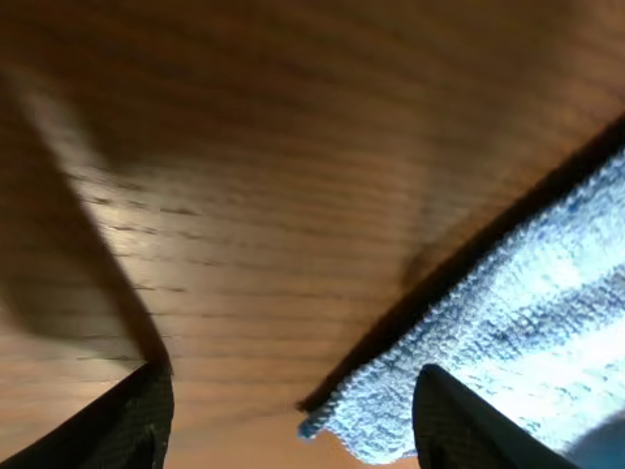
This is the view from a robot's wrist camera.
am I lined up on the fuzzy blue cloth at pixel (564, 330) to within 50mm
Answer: no
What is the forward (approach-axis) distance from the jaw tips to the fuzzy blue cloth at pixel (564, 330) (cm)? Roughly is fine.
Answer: 4cm
